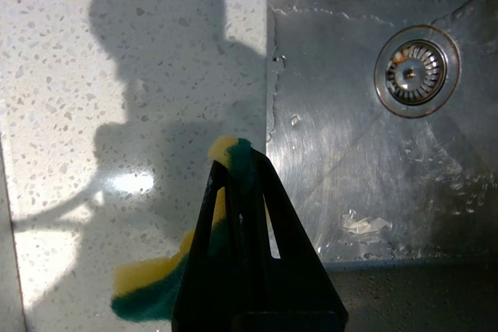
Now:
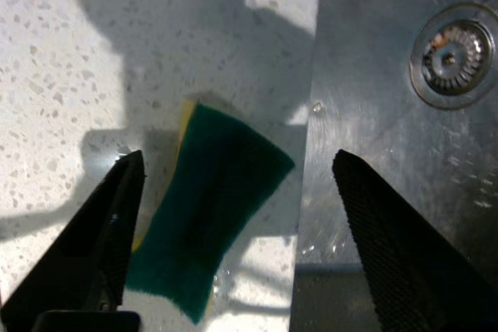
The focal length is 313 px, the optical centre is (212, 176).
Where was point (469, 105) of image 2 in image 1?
[431, 113]
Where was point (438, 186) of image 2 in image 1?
[411, 188]
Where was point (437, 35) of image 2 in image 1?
[397, 53]
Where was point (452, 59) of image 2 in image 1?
[412, 73]
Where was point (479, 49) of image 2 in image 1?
[434, 64]
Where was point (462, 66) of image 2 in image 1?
[422, 79]
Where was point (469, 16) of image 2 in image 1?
[422, 35]
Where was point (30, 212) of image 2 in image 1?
[45, 208]
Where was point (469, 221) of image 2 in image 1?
[442, 219]
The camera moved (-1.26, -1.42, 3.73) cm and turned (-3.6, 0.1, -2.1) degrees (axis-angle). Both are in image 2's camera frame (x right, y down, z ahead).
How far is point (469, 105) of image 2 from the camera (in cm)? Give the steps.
In image 1: (431, 113)
Lens distortion: small
Without the rotation = (431, 113) rotated by (3.6, -0.1, 2.1) degrees = (436, 101)
Disparity in x = 436 - 469 = -33 px
Pixels from centre = 436 - 212 = 224 px
Depth = (focal length × move right - pixels from centre × move ahead) / disparity = (313 × (-1.26) - 224 × 3.73) / (-33) = (-394.38 - 835.52) / (-33) = -1229.9 / (-33) = 37.3 cm
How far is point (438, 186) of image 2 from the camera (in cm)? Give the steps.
In image 1: (411, 188)
Lens distortion: small
Without the rotation = (411, 188) rotated by (3.6, -0.1, 2.1) degrees = (410, 176)
Disparity in x = 410 - 438 = -28 px
Pixels from centre = 410 - 212 = 198 px
Depth = (focal length × move right - pixels from centre × move ahead) / disparity = (313 × (-1.26) - 198 × 3.73) / (-28) = (-394.38 - 738.54) / (-28) = -1132.92 / (-28) = 40.5 cm
